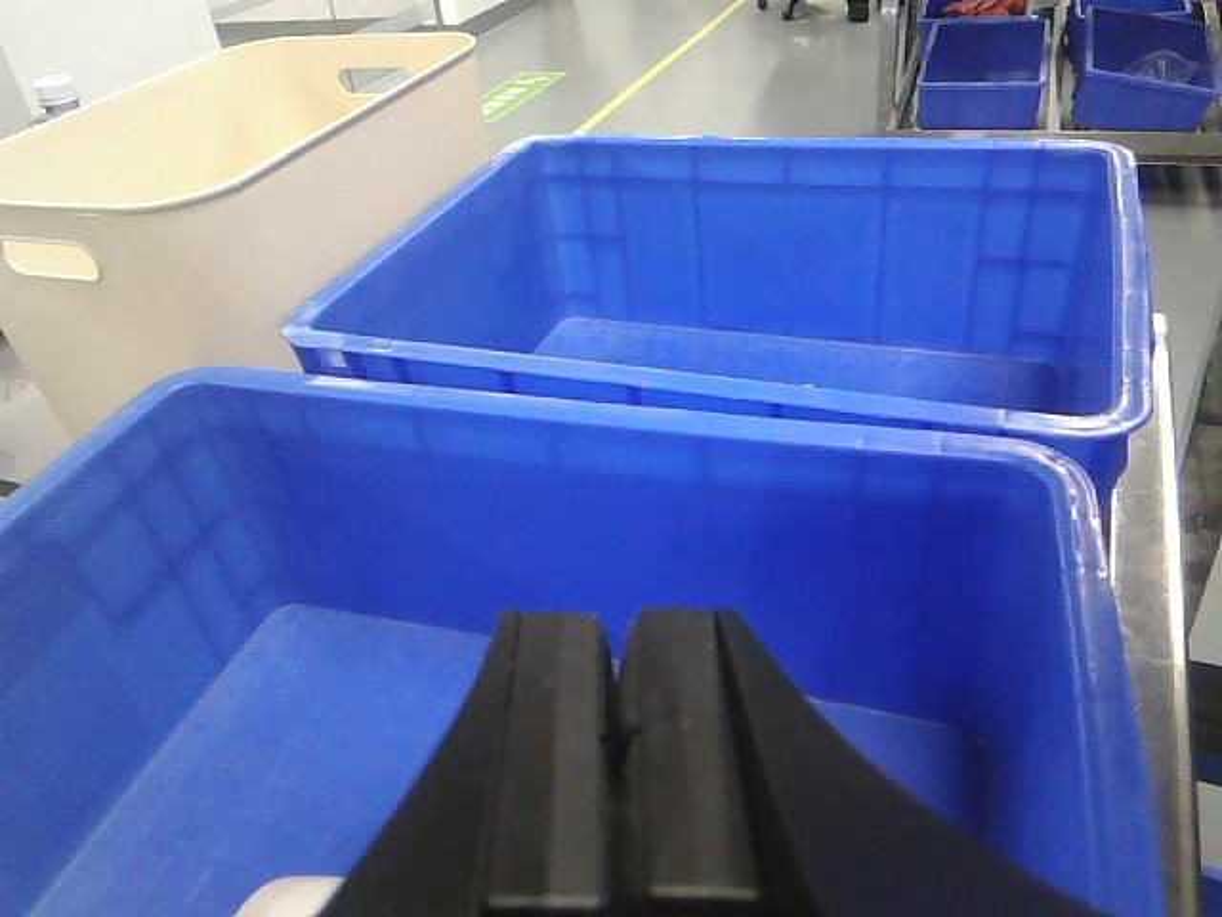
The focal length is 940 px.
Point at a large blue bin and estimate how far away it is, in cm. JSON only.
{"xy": [957, 285], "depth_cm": 64.8}
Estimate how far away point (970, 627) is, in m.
0.391
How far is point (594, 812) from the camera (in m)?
0.083
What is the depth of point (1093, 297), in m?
0.509
